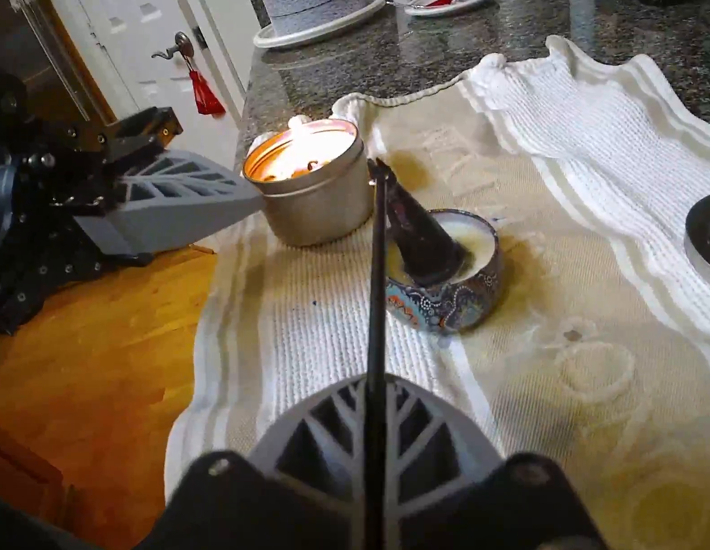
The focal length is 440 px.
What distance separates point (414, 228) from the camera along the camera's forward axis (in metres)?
0.175

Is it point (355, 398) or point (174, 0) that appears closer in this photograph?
point (355, 398)

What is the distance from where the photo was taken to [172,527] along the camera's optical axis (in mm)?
64

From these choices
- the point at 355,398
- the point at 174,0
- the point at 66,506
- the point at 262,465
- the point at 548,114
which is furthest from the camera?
the point at 66,506

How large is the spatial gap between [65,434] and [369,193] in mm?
1668

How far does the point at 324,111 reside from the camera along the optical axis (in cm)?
47.5

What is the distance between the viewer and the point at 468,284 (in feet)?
0.595

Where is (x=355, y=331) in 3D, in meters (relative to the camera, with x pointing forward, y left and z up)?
(0.222, 0.000, -0.029)

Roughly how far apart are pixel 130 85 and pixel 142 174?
5.079 feet

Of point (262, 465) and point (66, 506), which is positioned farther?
point (66, 506)

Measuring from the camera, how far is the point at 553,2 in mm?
553

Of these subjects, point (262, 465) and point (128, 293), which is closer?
point (262, 465)

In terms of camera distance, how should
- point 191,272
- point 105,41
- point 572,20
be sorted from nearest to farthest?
point 572,20 < point 105,41 < point 191,272

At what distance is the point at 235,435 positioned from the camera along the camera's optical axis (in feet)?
0.620

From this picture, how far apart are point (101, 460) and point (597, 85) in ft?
5.243

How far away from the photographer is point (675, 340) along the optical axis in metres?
0.163

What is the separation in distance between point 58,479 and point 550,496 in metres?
1.577

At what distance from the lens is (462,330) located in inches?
8.00

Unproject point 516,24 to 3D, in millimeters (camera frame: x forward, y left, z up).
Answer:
(522, -207, 323)

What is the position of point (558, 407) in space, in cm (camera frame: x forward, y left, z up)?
(15.7, -7.6, -5.0)

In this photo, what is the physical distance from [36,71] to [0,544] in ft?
5.224

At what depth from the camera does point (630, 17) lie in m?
0.449

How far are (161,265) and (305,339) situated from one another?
2.038m
